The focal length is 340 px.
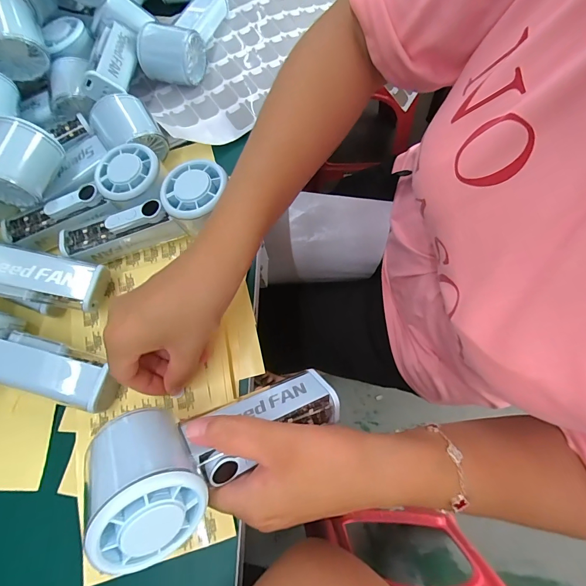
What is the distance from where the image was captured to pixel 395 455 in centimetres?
21.7

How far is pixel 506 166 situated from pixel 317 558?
0.271m

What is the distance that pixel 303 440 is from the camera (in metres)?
0.207

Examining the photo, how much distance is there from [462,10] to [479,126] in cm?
7.4

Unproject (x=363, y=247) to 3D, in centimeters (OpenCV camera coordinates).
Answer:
(10.1, -6.8, 49.0)

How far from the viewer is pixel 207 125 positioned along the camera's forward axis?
37.1 centimetres

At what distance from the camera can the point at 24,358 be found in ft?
0.873

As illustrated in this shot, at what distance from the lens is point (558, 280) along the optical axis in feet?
0.605

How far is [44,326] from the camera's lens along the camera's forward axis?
31.3cm

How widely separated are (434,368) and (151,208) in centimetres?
37.2

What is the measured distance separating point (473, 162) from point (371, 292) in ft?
1.110

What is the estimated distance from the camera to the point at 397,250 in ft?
1.407

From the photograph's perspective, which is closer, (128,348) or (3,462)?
(128,348)

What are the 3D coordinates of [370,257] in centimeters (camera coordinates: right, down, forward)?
(11.2, -5.4, 49.3)

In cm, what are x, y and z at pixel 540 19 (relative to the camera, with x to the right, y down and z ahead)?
(13.0, -14.4, 16.7)

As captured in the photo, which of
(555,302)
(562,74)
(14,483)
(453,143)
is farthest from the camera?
(14,483)

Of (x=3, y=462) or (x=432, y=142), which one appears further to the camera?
(x=3, y=462)

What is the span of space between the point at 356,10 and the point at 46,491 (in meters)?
0.425

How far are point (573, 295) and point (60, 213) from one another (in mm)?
381

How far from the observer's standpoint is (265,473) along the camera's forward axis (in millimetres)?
204

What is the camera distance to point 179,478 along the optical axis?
0.601ft

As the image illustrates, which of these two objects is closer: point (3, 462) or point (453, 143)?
point (453, 143)

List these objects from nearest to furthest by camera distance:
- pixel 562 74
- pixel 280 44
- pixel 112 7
1. pixel 562 74
2. pixel 112 7
3. pixel 280 44
